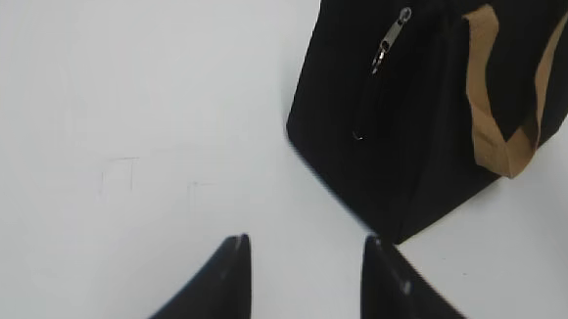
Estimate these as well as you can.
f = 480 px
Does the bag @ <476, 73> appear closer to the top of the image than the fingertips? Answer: yes
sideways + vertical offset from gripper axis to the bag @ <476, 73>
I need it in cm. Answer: right by 11.3, up by 0.4
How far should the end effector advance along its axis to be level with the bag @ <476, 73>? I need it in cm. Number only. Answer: 21.4
